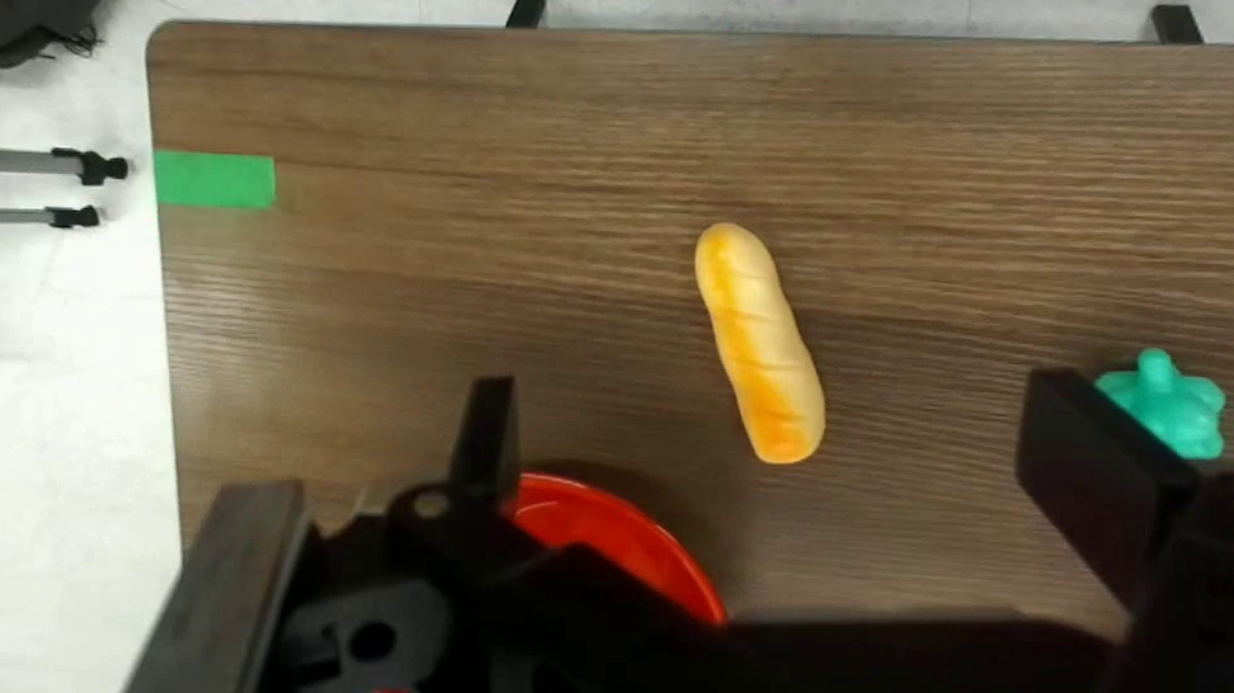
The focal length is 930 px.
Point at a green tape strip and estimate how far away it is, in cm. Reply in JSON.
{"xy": [215, 179], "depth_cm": 41.7}
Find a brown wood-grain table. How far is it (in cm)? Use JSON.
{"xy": [405, 269], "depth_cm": 41.3}
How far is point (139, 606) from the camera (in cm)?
131.0
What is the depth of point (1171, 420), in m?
0.32
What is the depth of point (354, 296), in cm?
42.0
